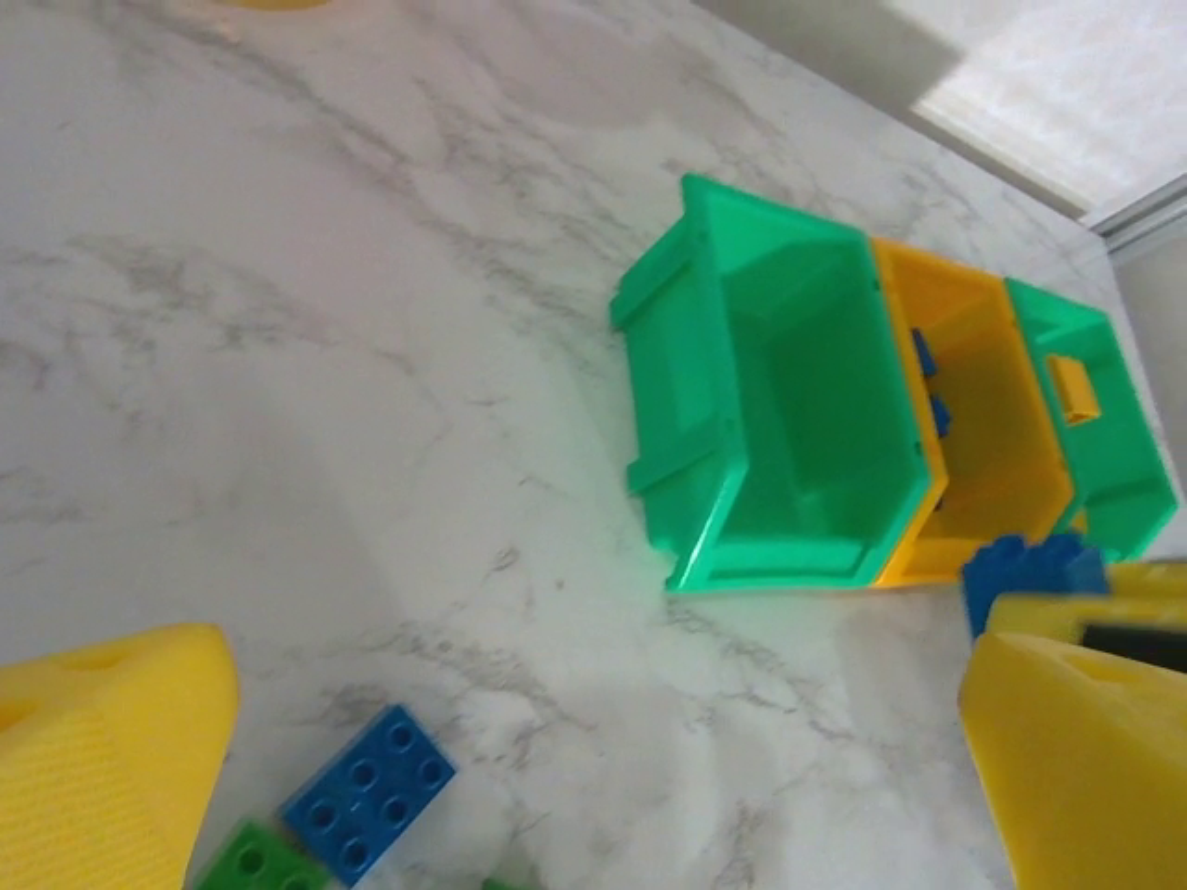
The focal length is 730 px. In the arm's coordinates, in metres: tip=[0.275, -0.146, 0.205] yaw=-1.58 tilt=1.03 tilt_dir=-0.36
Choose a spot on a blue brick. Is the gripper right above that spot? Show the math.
Blue brick: pixel (368, 788)
Going straight down, the gripper lands at: (315, 721)
Gap right in the picture ≈ 0.015 m
Gap up in the picture ≈ -0.020 m
Picture right, in the arm's axes = (cos(yaw), sin(yaw)) = (cos(-1.58), sin(-1.58)) = (-0.009, -1.000)
Picture up, in the arm's axes = (-sin(yaw), cos(yaw)) = (1.000, -0.009)
Move = gap right × picture right + gap up × picture up = 0.015 × (-0.009, -1.000) + (-0.020) × (1.000, -0.009) = (-0.020, -0.015) m
New position = tip + move = (0.275, -0.146) + (-0.020, -0.015) = (0.255, -0.161) m
Length of the move = √((-0.020)² + (-0.015)²) = 0.025 m
Lined up (within 0.02 m)? 0.025 ≥ 0.02, so no
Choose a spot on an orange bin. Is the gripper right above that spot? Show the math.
Orange bin: pixel (983, 427)
Going straight down, the gripper lands at: (315, 721)
Gap right in the picture ≈ 0.347 m
Gap up in the picture ≈ 0.178 m
Picture right, in the arm's axes = (cos(yaw), sin(yaw)) = (cos(-1.58), sin(-1.58)) = (-0.009, -1.000)
Picture up, in the arm's axes = (-sin(yaw), cos(yaw)) = (1.000, -0.009)
Move = gap right × picture right + gap up × picture up = 0.347 × (-0.009, -1.000) + 0.178 × (1.000, -0.009) = (0.175, -0.349) m
New position = tip + move = (0.275, -0.146) + (0.175, -0.349) = (0.450, -0.495) m
Length of the move = √(0.175² + (-0.349)²) = 0.390 m
Lined up (within 0.02 m)? 0.390 ≥ 0.02, so no
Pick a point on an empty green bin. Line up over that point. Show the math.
Empty green bin: pixel (779, 399)
Going straight down, the gripper lands at: (315, 721)
Gap right in the picture ≈ 0.224 m
Gap up in the picture ≈ 0.182 m
Picture right, in the arm's axes = (cos(yaw), sin(yaw)) = (cos(-1.58), sin(-1.58)) = (-0.009, -1.000)
Picture up, in the arm's axes = (-sin(yaw), cos(yaw)) = (1.000, -0.009)
Move = gap right × picture right + gap up × picture up = 0.224 × (-0.009, -1.000) + 0.182 × (1.000, -0.009) = (0.180, -0.226) m
New position = tip + move = (0.275, -0.146) + (0.180, -0.226) = (0.455, -0.372) m
Length of the move = √(0.180² + (-0.226)²) = 0.289 m
Already lined up (within 0.02 m)? 0.289 ≥ 0.02, so no
